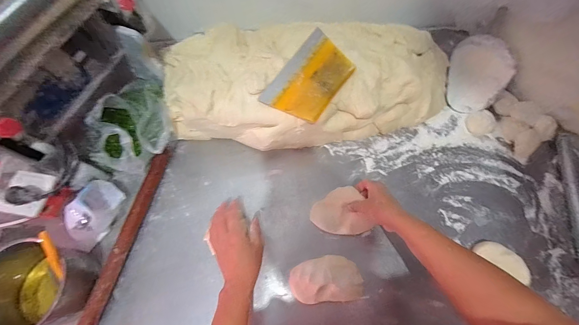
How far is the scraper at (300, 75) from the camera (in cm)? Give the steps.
Endpoints: (322, 31), (262, 103)
Actual size ≈ 19.7 cm
Apparent size = √((322 - 262)² + (103 - 31)²) = 94 px
Focal length ≈ 260 px
Distance = focal length × actual size / apparent size = 260 × 19.7 / 94 = 54.5 cm
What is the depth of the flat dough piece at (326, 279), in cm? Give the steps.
Endpoints: (288, 284), (362, 278)
Actual size ≈ 14.6 cm
Apparent size = √((362 - 288)² + (284 - 278)²) = 74 px
Distance = focal length × actual size / apparent size = 260 × 14.6 / 74 = 51.3 cm
